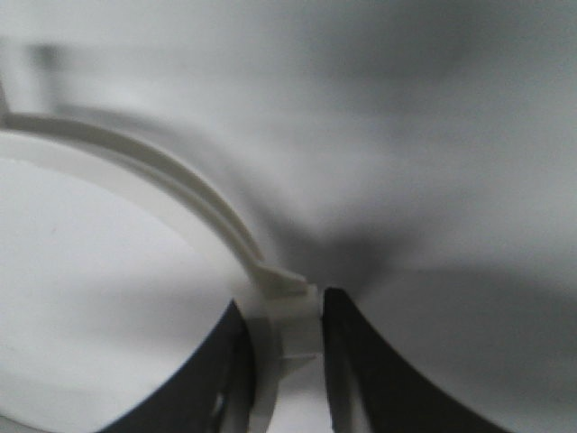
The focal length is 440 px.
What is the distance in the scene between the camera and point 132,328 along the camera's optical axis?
14.1 cm

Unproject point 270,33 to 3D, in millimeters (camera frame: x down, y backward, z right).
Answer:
(-43, -112, -4)

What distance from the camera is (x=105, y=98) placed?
11.9 centimetres

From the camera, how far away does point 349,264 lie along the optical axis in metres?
0.13

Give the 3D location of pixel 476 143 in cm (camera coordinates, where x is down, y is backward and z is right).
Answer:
(-1.6, -11.7, 5.0)

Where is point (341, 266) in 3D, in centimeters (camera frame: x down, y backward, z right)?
(1.8, -12.9, 1.6)

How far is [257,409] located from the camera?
3.94 inches

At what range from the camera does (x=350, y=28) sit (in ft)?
0.36

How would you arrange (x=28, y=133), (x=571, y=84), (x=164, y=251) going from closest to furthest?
(x=28, y=133), (x=571, y=84), (x=164, y=251)

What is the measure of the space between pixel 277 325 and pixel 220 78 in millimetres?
64

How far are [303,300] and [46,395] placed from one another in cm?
10.4

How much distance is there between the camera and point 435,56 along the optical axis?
0.11 m

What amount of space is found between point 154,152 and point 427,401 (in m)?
0.08

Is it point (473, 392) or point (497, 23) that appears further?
point (473, 392)

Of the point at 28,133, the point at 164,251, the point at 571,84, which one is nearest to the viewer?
the point at 28,133

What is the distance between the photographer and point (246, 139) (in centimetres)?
12.0

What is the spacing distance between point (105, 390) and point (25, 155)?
0.297 feet

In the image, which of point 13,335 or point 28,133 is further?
point 13,335

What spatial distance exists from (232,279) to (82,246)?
2.39 inches

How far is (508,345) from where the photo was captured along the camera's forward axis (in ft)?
0.44

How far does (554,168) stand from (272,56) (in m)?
0.08

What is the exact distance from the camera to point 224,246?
0.10 meters

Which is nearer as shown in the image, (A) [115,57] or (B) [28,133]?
(B) [28,133]
